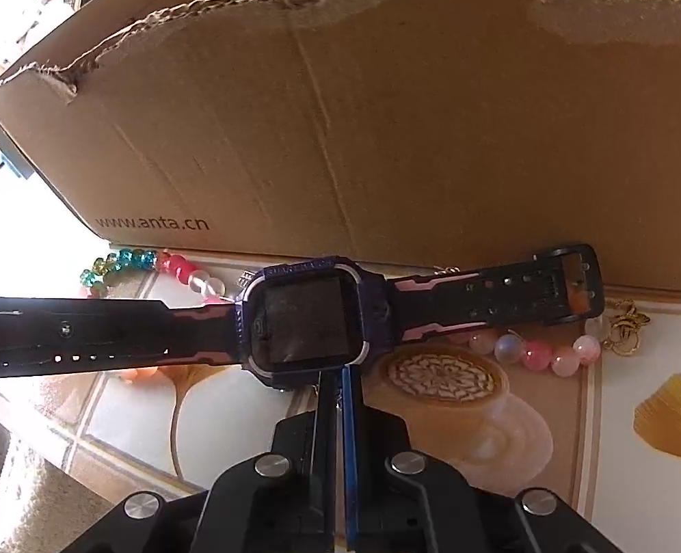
(1) Is it the spot at x=193, y=309 or the spot at x=392, y=8 that's closer to the camera? Use a full sentence.
Solution: In the depth comparison of the spot at x=193, y=309 and the spot at x=392, y=8, the closer one is the spot at x=392, y=8.
(2) Out of the spot at x=467, y=383 and the spot at x=55, y=207, which is closer in? Use a full sentence.
Solution: Of the two, the spot at x=467, y=383 and the spot at x=55, y=207, the one nearest the camera is the spot at x=467, y=383.
(3) Which is closest to the camera between the spot at x=238, y=117 and the spot at x=390, y=354? Use a full sentence.
Solution: Measured from the camera, the closer of the spot at x=238, y=117 and the spot at x=390, y=354 is the spot at x=238, y=117.
(4) the camera and the spot at x=514, y=335 less than 0.18 metres apart? Write 1 for yes and 0 for no.
Solution: 1
(5) Calculate the distance from the spot at x=392, y=8 to the spot at x=55, y=207. Use a full sentence.
Solution: The spot at x=55, y=207 lies at a distance from the spot at x=392, y=8 of about 0.286 metres.
